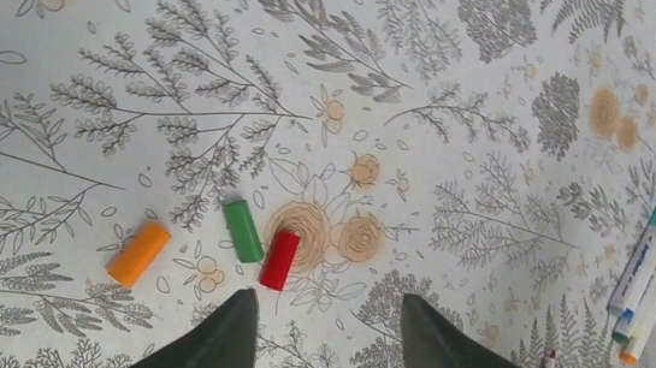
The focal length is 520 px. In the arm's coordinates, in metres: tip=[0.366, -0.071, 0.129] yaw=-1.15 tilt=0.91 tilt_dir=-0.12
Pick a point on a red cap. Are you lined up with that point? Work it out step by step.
Red cap: at (285, 241)
Spot straight below the gripper: (197, 249)
Gap right in the picture ≈ 0.044 m
Gap up in the picture ≈ 0.001 m
Picture right, in the arm's axes = (cos(yaw), sin(yaw)) = (cos(-1.15), sin(-1.15)) = (0.408, -0.913)
Picture up, in the arm's axes = (-sin(yaw), cos(yaw)) = (0.913, 0.408)
Move = gap right * picture right + gap up * picture up = 0.044 * (0.408, -0.913) + 0.001 * (0.913, 0.408) = (0.019, -0.040) m
New position = tip + move = (0.366, -0.071) + (0.019, -0.040) = (0.385, -0.111) m
Length of the move = sqrt(0.019^2 + (-0.040)^2) = 0.044 m
Lined up (within 0.02 m)? 0.044 >= 0.02, so no
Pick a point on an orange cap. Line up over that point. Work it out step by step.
Orange cap: at (129, 265)
Spot straight below the gripper: (197, 249)
Gap right in the picture ≈ -0.033 m
Gap up in the picture ≈ -0.004 m
Picture right, in the arm's axes = (cos(yaw), sin(yaw)) = (cos(-1.15), sin(-1.15)) = (0.408, -0.913)
Picture up, in the arm's axes = (-sin(yaw), cos(yaw)) = (0.913, 0.408)
Move = gap right * picture right + gap up * picture up = -0.033 * (0.408, -0.913) + (-0.004) * (0.913, 0.408) = (-0.017, 0.028) m
New position = tip + move = (0.366, -0.071) + (-0.017, 0.028) = (0.349, -0.043) m
Length of the move = sqrt((-0.017)^2 + 0.028^2) = 0.033 m
Lined up before the move (within 0.02 m)? 0.033 >= 0.02, so no
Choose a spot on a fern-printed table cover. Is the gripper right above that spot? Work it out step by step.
Fern-printed table cover: at (451, 102)
Spot straight below the gripper: (197, 249)
Gap right in the picture ≈ 0.163 m
Gap up in the picture ≈ 0.080 m
Picture right, in the arm's axes = (cos(yaw), sin(yaw)) = (cos(-1.15), sin(-1.15)) = (0.408, -0.913)
Picture up, in the arm's axes = (-sin(yaw), cos(yaw)) = (0.913, 0.408)
Move = gap right * picture right + gap up * picture up = 0.163 * (0.408, -0.913) + 0.080 * (0.913, 0.408) = (0.140, -0.116) m
New position = tip + move = (0.366, -0.071) + (0.140, -0.116) = (0.506, -0.187) m
Length of the move = sqrt(0.140^2 + (-0.116)^2) = 0.182 m
Lined up (within 0.02 m)? 0.182 >= 0.02, so no
